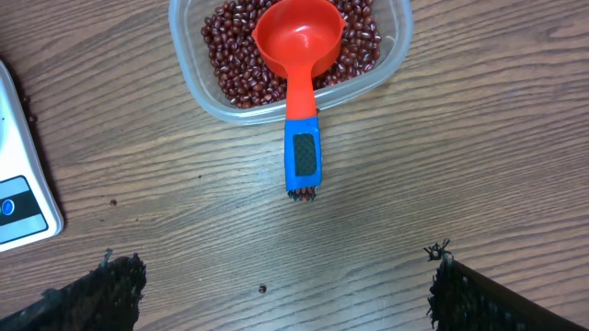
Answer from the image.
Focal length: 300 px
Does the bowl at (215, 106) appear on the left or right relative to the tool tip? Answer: left
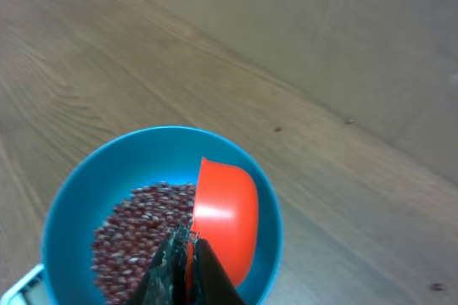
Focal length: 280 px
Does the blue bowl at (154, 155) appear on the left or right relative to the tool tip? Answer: left
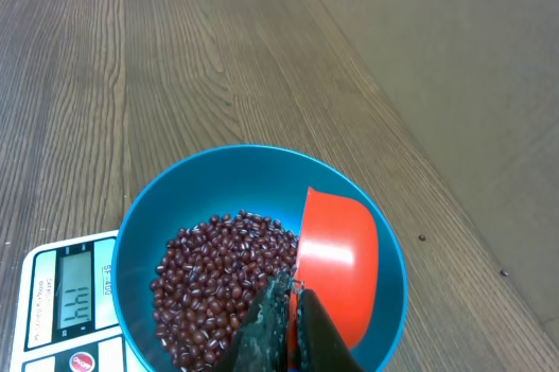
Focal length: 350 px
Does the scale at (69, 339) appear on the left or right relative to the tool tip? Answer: left
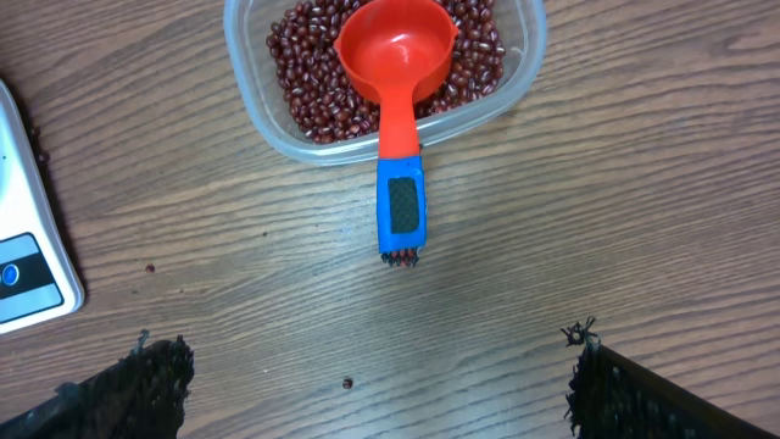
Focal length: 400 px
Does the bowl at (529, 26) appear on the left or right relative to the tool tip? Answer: right
